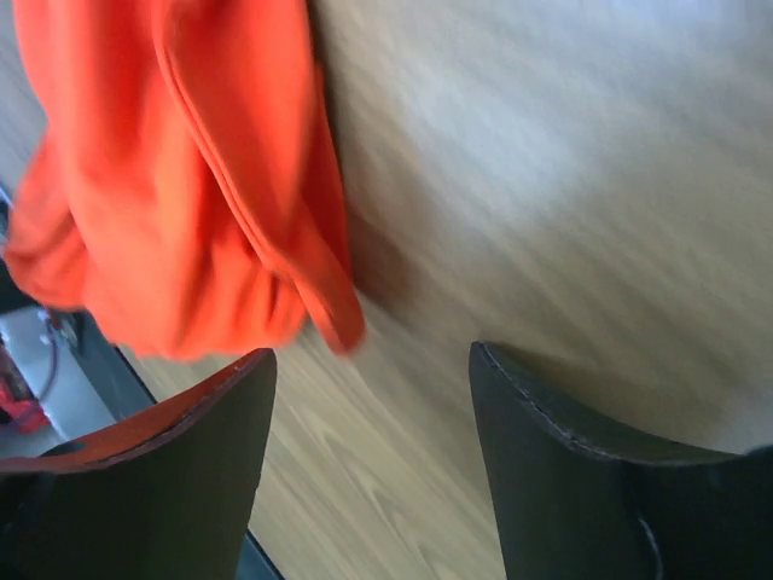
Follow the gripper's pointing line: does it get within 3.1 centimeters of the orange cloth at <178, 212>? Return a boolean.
false
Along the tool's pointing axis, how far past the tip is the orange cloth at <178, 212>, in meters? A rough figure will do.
about 0.05 meters
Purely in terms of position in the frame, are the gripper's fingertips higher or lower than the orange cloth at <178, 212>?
lower
